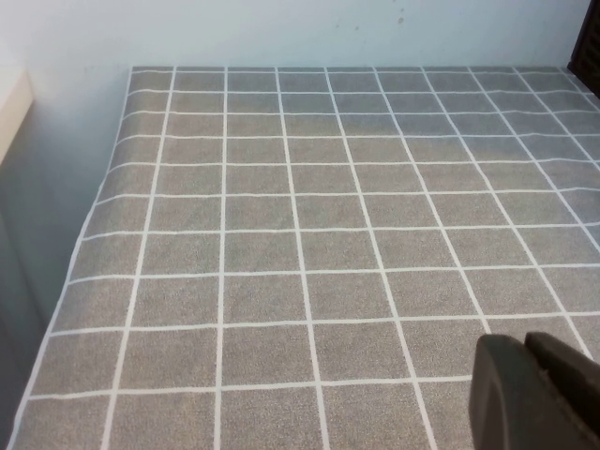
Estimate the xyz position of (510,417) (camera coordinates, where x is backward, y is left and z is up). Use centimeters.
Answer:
(-8.0, -3.0, -2.6)

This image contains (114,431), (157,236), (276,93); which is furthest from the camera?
(276,93)

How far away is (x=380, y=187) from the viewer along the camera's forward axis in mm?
435

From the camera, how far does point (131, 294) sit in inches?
13.36

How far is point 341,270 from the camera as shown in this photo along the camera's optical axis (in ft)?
1.186

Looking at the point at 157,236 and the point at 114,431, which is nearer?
the point at 114,431

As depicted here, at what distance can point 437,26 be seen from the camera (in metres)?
0.580

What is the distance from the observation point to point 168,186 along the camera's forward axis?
42.7 cm

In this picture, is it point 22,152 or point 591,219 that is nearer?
point 591,219

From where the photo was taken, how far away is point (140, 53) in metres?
0.565

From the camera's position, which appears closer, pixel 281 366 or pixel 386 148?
pixel 281 366

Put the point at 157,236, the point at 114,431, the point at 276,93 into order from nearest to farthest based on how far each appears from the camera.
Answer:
the point at 114,431
the point at 157,236
the point at 276,93

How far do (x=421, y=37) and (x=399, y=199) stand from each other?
24.4 centimetres

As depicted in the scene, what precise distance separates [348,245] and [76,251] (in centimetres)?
17.8

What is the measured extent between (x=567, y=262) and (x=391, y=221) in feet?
0.383

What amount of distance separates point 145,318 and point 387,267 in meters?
0.153

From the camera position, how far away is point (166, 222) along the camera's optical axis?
1.290ft

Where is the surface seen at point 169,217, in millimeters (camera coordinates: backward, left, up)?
(-397, 89, 10)

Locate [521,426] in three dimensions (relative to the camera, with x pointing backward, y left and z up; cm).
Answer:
(-7.7, -3.0, -2.6)

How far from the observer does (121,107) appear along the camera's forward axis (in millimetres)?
599

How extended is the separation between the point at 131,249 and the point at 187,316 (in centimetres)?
7.2

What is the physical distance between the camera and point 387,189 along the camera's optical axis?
43.2cm

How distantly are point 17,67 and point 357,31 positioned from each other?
338 mm
